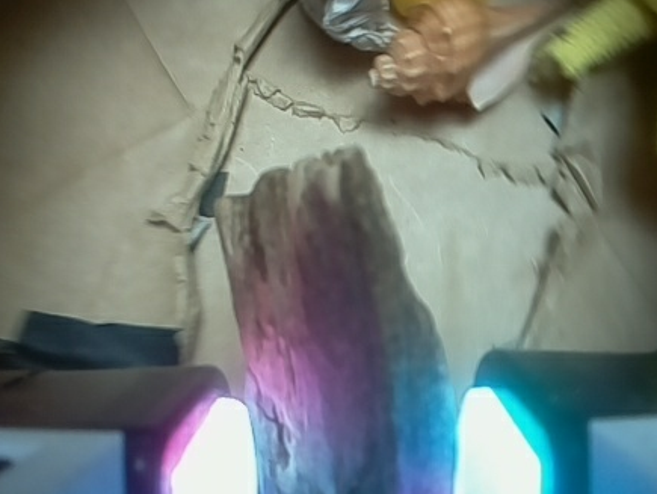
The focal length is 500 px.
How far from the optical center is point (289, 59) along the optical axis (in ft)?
0.518

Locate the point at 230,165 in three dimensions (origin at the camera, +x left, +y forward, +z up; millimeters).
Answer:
(30, 150, 25)

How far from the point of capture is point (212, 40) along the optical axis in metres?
0.156

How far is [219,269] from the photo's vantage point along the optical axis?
146mm

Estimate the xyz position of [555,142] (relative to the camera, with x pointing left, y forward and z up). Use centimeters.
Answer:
(-7.3, 15.7, 3.3)

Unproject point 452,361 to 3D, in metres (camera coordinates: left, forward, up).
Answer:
(-0.036, 0.146, -0.034)

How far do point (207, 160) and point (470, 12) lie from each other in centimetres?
8.5

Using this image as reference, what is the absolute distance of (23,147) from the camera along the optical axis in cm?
14.7

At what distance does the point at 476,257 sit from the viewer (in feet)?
0.498

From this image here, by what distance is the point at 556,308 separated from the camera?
0.149 metres

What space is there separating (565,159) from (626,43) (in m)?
0.039

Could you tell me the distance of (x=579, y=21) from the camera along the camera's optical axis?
145 millimetres

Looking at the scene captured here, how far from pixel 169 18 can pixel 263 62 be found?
0.034 meters

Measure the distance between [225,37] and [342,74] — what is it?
0.039 meters

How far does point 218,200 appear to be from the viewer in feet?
0.476

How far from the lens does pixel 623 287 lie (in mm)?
150

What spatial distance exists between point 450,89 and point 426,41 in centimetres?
1.5

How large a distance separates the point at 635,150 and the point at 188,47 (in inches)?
5.82
